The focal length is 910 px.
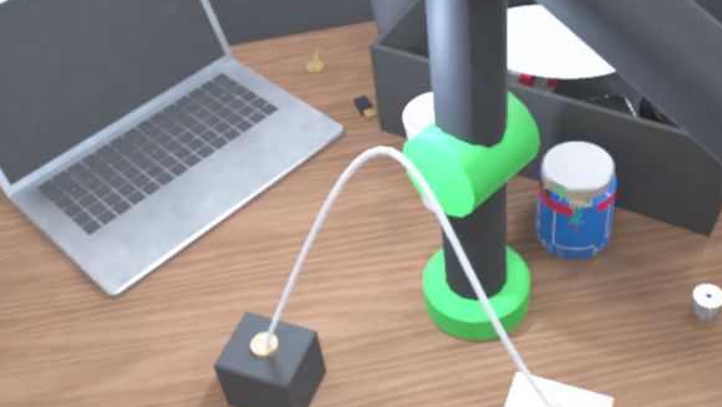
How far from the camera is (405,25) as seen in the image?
1013 millimetres

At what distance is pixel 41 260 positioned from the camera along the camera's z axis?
97.1 cm

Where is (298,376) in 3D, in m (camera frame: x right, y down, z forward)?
(-0.052, 0.144, 0.771)

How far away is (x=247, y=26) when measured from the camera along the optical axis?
1.600 meters

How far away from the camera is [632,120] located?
84.5 centimetres

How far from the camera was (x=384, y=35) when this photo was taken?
0.981m

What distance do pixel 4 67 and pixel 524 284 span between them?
0.602 m

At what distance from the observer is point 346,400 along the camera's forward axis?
2.662ft

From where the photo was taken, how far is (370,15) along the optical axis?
1618 millimetres

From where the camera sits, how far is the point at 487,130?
2.237 feet

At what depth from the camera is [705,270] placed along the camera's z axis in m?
0.864

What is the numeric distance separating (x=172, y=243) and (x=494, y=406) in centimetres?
37.4

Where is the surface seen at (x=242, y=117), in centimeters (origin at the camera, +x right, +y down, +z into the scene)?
(-14.0, -10.1, 107.9)

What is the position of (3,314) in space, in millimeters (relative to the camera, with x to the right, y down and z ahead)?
(-356, 110, 926)
